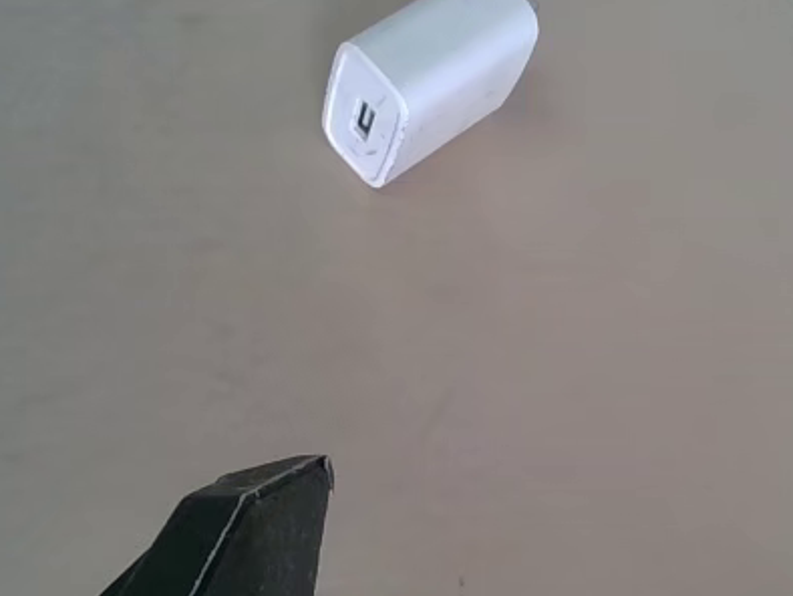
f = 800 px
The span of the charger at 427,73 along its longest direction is 2 in.
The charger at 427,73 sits 7 in from the camera.
